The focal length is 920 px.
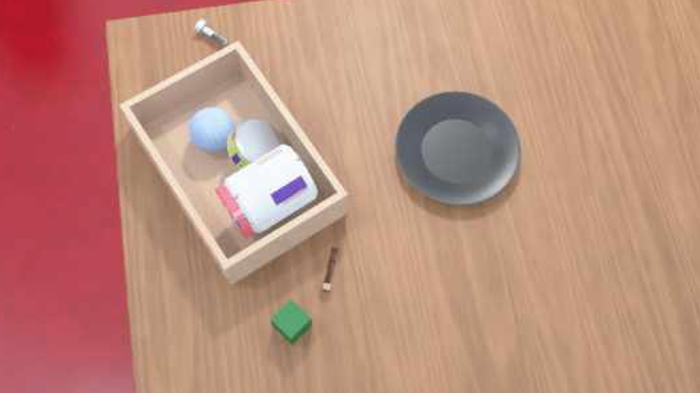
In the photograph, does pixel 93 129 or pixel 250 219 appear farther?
pixel 93 129

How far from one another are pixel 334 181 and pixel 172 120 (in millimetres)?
292

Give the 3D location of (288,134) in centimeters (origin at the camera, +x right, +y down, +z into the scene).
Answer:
(-9.2, -9.3, 138.9)

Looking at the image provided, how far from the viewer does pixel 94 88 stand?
2.44 metres

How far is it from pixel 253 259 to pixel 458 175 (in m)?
0.34

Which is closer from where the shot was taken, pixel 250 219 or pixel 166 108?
pixel 250 219

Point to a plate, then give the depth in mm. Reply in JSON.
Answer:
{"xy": [457, 148], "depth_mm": 1409}

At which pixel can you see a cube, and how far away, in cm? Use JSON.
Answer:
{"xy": [291, 321], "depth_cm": 127.0}

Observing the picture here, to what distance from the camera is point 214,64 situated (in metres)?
1.39

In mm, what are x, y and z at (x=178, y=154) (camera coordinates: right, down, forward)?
(-259, -63, 1404)

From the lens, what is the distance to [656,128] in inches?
56.19

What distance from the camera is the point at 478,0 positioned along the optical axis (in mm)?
1514

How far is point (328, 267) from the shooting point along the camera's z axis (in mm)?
1329

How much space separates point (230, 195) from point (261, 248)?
85 millimetres

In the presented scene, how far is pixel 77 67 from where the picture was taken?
2.47 metres

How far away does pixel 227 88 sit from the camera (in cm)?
144.7

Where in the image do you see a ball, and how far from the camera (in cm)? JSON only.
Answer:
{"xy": [210, 129], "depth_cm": 135.0}

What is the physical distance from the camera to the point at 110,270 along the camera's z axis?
7.405 ft

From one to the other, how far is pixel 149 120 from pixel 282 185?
11.06 inches

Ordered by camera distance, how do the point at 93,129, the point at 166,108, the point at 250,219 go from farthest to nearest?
1. the point at 93,129
2. the point at 166,108
3. the point at 250,219

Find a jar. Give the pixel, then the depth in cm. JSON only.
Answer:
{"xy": [267, 190], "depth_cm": 126.0}
